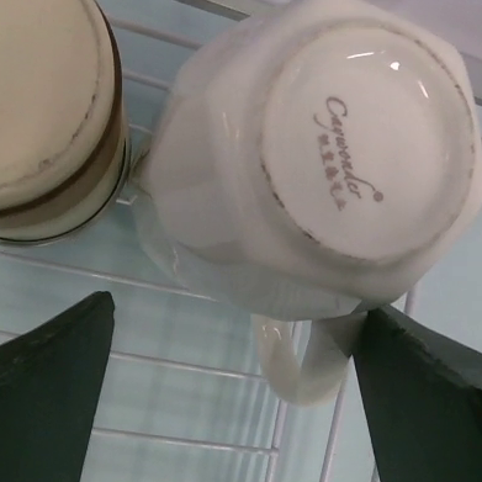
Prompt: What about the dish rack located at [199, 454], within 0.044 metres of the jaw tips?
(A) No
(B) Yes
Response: (A) No

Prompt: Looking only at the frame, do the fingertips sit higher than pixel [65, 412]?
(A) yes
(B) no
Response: (A) yes

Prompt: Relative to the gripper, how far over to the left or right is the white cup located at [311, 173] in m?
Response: 0.015 metres to the right

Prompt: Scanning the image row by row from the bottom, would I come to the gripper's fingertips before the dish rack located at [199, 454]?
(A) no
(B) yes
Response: (A) no

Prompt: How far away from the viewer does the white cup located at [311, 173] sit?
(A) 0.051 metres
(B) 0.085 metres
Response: (B) 0.085 metres

